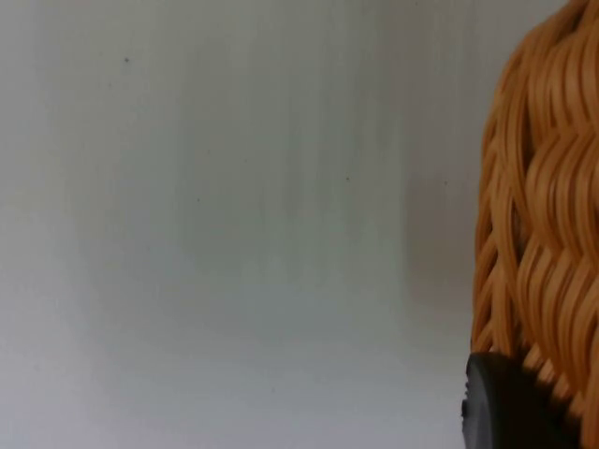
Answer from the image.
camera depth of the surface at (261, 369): 22.7 centimetres
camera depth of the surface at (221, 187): 20.7 centimetres
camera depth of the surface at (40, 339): 19.2 centimetres
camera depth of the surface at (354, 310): 23.9 centimetres
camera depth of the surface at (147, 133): 19.4 centimetres
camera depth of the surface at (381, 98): 22.7 centimetres
